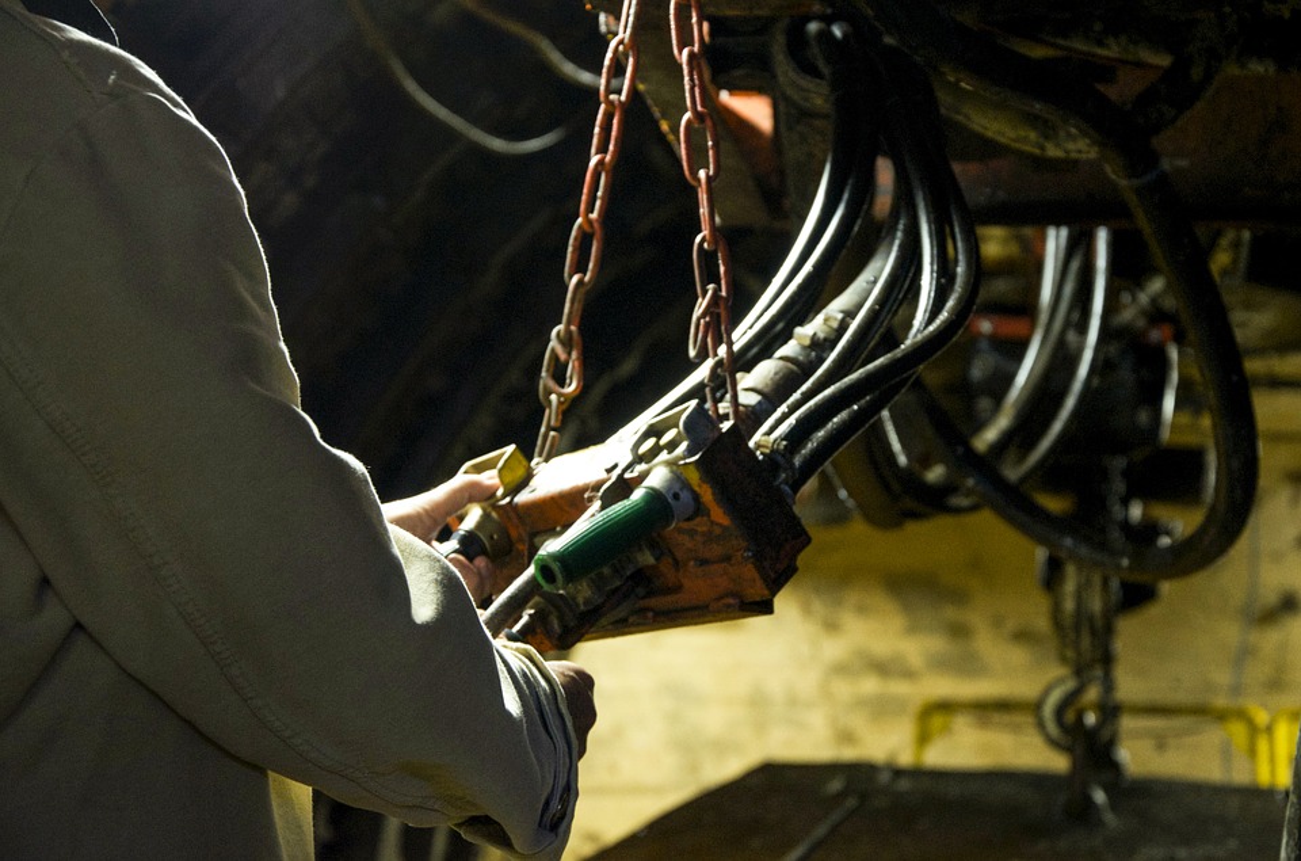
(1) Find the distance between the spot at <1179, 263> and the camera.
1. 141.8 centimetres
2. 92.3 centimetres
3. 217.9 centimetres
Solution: 3
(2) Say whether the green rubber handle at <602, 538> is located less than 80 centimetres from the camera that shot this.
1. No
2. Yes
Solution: 1
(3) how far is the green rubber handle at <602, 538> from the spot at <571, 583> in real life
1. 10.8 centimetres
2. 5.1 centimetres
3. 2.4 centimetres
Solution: 2
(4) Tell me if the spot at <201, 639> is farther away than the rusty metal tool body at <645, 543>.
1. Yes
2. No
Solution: 2
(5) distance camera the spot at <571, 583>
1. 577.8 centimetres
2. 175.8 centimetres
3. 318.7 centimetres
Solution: 2
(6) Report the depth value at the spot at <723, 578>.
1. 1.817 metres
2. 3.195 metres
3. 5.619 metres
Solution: 1
